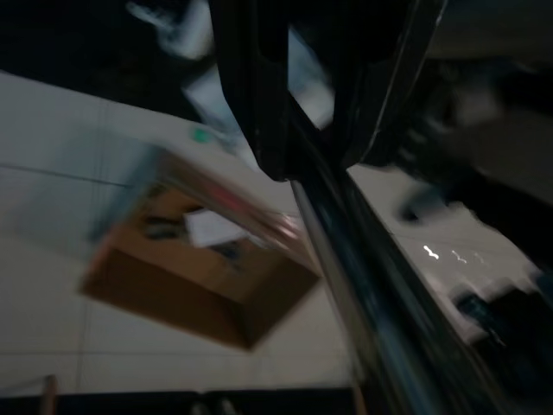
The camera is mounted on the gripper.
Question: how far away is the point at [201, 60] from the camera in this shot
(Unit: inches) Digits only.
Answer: 24.3

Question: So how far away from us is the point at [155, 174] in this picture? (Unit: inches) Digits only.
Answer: 23.2

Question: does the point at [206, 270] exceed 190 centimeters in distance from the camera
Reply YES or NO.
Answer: NO

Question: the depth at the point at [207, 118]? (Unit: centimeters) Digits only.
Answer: 64.4

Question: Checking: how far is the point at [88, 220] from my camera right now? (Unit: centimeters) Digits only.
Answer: 70.4

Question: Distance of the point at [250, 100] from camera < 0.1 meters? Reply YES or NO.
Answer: YES

